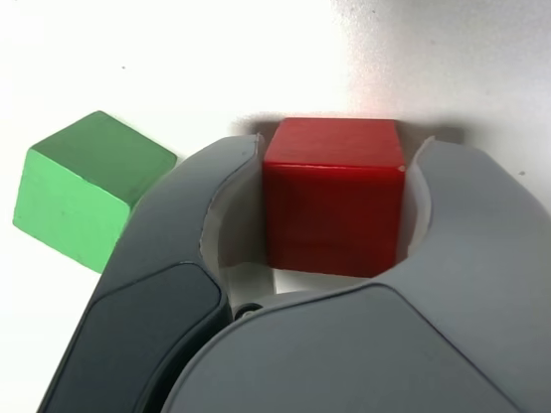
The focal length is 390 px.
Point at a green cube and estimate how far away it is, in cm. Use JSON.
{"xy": [86, 175], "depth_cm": 13.2}
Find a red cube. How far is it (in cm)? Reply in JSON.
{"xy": [333, 172], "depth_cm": 10.7}
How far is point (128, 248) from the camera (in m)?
0.080
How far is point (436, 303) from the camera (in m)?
0.059
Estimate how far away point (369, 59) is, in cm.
12.9
